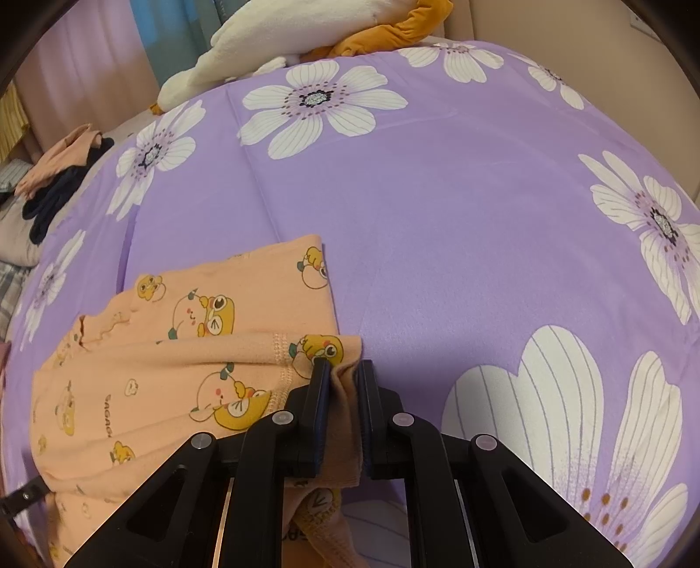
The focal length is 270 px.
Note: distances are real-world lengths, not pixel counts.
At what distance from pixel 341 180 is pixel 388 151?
0.188 ft

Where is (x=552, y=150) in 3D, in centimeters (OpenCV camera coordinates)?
(21.7, -16.0, 19.4)

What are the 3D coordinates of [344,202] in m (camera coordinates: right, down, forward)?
(-0.004, -0.069, 0.181)

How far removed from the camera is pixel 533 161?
0.601 feet

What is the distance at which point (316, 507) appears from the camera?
0.248 ft

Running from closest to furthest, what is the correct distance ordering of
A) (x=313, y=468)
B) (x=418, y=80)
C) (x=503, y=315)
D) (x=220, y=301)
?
(x=313, y=468)
(x=503, y=315)
(x=220, y=301)
(x=418, y=80)

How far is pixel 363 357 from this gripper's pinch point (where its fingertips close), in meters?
0.02

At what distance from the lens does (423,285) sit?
0.436 feet

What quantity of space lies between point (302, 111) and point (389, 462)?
0.37m

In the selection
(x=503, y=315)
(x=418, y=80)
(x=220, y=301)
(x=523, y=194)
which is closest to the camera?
(x=503, y=315)

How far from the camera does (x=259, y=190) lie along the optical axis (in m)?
0.21

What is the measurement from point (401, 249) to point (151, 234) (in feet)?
0.80

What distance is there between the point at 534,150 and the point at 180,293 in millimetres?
335

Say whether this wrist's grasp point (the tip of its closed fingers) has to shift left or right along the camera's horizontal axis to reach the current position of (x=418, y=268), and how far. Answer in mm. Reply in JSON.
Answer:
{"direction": "right", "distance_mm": 36}

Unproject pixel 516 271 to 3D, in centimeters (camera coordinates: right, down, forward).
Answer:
(9.2, -1.6, 12.8)

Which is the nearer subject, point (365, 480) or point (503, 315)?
point (365, 480)

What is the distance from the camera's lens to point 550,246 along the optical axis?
13.3 centimetres

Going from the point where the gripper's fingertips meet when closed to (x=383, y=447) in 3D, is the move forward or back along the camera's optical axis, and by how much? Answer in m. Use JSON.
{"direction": "back", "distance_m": 0.063}

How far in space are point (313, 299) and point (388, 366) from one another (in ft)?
0.16

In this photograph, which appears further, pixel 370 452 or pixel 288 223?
pixel 288 223

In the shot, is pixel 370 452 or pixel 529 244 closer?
pixel 370 452

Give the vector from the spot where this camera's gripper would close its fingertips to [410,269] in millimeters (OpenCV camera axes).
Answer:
(31, -53, 11)

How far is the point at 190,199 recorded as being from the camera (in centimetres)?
23.1

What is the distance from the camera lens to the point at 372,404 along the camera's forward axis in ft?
0.27

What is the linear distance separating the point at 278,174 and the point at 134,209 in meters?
0.23

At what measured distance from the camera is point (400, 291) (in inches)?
5.24

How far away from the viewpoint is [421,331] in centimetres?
11.9
